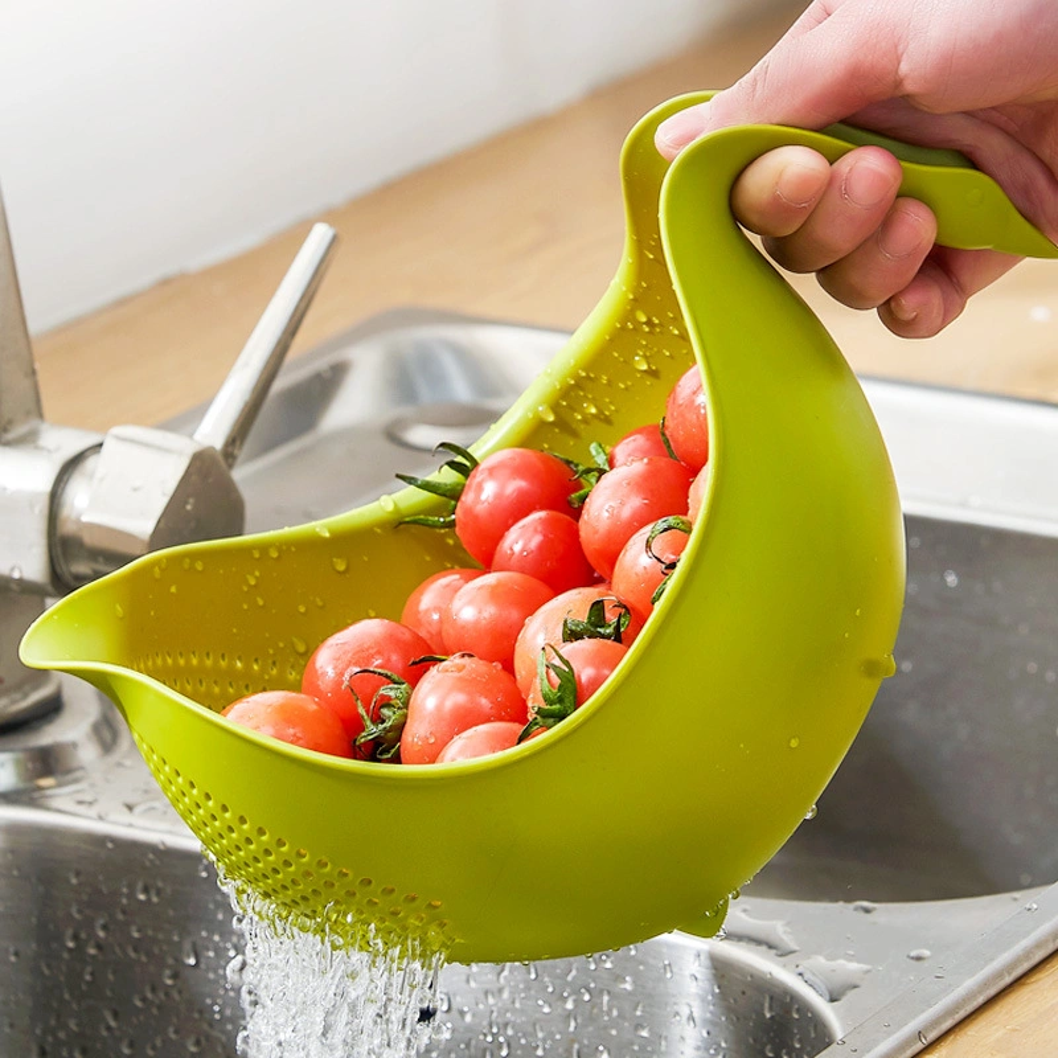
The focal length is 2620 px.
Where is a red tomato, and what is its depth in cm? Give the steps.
Position in the image: (361, 656)
Endpoints: (314, 697), (417, 632)
Size in the image = √((417 - 314)² + (697 - 632)²) = 122 px
Physical size ≈ 2.9 cm
Depth = focal length · physical size / size in the image = 2620 · 2.9 / 122 = 62.3 cm
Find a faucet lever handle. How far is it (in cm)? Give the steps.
Position in the image: (265, 351)
Endpoints: (217, 448), (328, 226)
Size in the image = √((328 - 217)² + (448 - 226)²) = 248 px
Physical size ≈ 7.4 cm
Depth = focal length · physical size / size in the image = 2620 · 7.4 / 248 = 78.2 cm
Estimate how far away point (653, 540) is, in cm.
59.3
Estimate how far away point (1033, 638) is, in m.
0.86
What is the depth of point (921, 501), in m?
0.88
